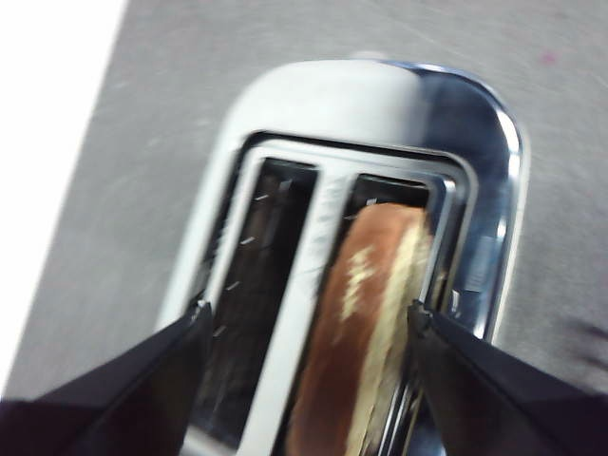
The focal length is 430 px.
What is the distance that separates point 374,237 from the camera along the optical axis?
0.163 metres

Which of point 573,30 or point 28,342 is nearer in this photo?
point 573,30

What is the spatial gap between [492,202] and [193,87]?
424 mm

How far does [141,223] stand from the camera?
1.646 feet

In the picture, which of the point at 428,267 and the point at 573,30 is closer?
the point at 428,267

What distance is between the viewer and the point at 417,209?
0.179 metres

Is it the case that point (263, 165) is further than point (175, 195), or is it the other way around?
point (175, 195)

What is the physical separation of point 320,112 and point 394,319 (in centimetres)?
10.9

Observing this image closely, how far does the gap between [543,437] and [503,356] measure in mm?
26

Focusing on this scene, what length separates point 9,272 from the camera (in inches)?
20.93

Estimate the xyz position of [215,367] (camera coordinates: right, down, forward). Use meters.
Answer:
(-0.051, 0.074, 0.230)

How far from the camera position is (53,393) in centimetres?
8.2

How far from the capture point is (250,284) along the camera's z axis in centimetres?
24.2

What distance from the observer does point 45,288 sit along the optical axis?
21.93 inches

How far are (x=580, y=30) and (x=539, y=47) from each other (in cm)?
3.1

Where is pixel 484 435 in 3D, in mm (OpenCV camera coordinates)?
(35, 42, 88)

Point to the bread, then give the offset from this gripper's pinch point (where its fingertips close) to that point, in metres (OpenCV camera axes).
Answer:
(370, 304), offset (0.022, 0.001, 0.023)

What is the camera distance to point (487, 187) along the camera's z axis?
0.173 m
